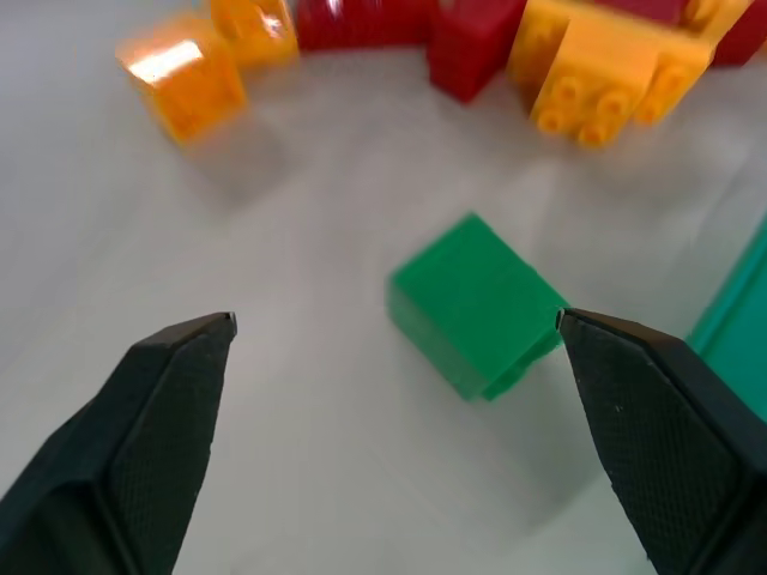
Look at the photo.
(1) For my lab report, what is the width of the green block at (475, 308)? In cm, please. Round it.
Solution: 4 centimetres
